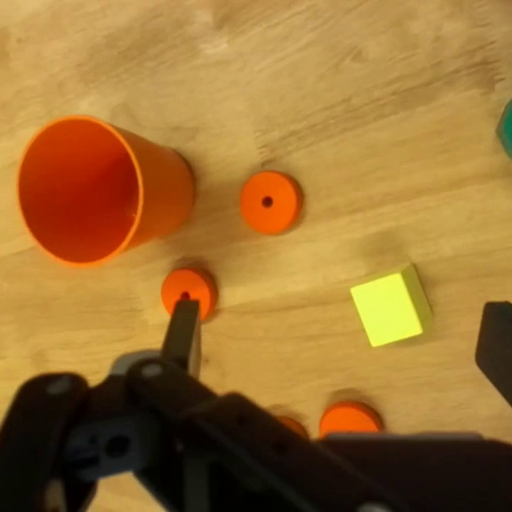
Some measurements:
Looking at this photo, what's the depth of the bright yellow cube-shaped block near [387, 311] (m)?
0.272
How broad is the bright yellow cube-shaped block near [387, 311] (m)?
0.039
From the camera, how far is the flat orange disc near [275, 217] (m)?
0.306
How far should the jaws open to grab the flat orange disc near [275, 217] (m)?
0.038
Camera distance of the tapered orange cup near [164, 189] (m)?
0.278
